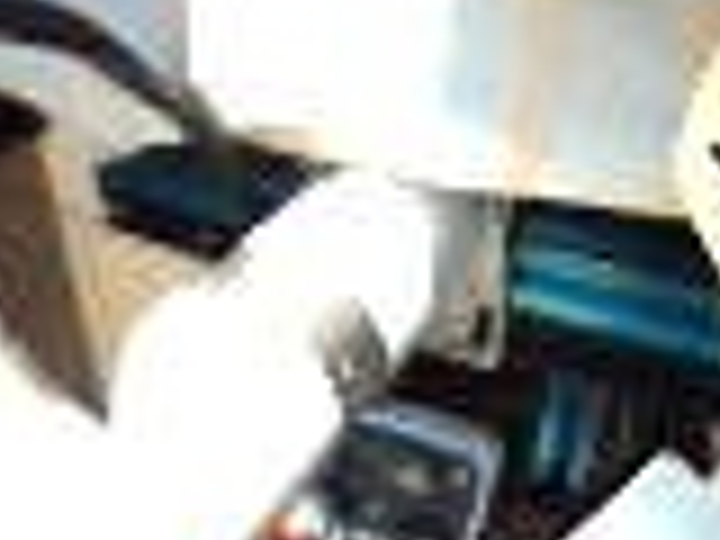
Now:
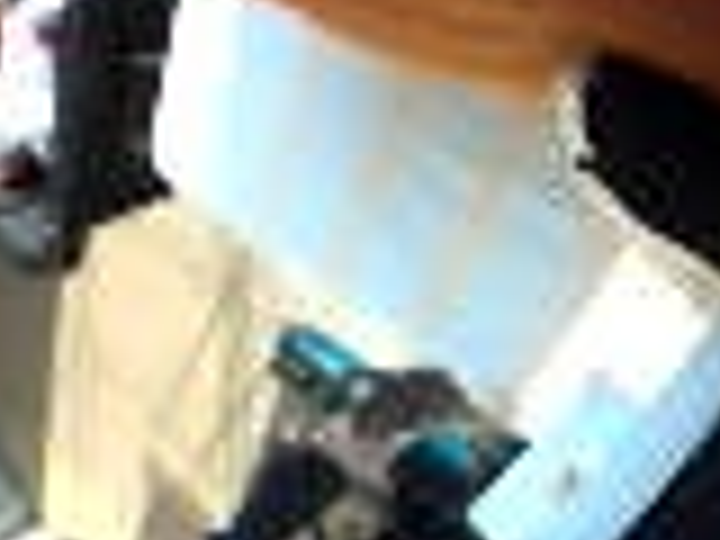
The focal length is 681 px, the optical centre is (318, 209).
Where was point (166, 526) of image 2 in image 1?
hidden
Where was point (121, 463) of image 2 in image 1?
hidden
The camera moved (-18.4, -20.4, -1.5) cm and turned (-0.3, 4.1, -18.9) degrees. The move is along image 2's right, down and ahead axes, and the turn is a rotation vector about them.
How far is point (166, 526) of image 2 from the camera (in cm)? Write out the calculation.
Same point in image 1: hidden, so can't triangulate
Depth by eye ~ 222.6 cm
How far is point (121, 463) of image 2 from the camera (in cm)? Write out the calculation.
Same point in image 1: hidden, so can't triangulate
Depth by eye ~ 227.8 cm
